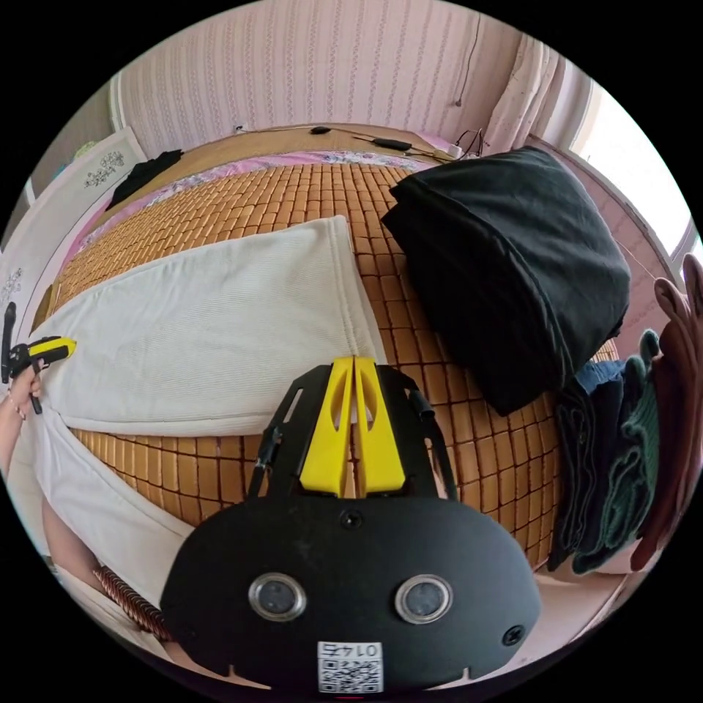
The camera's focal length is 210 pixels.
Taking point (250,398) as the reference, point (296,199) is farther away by 14.8 cm.
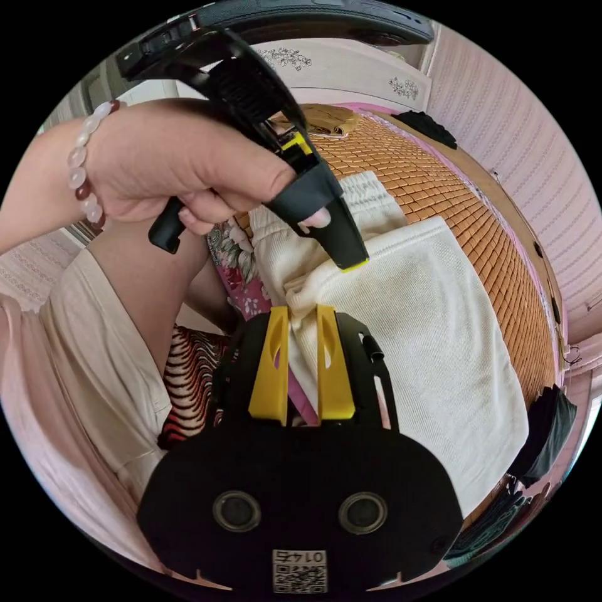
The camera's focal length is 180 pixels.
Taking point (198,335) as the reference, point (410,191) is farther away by 5.4 cm.
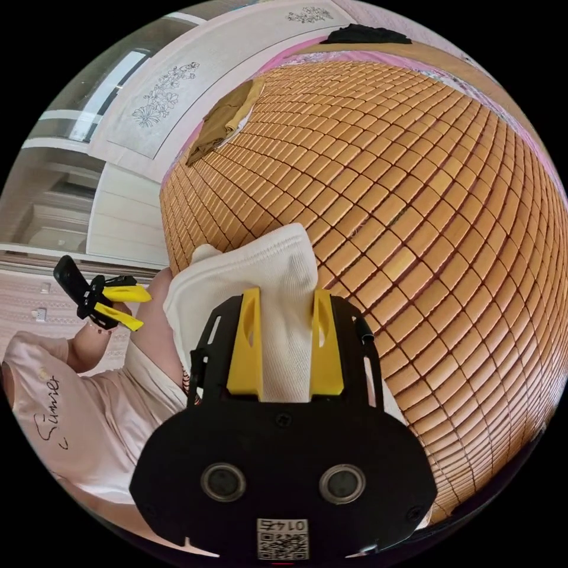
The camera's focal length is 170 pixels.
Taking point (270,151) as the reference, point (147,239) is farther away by 77.8 cm.
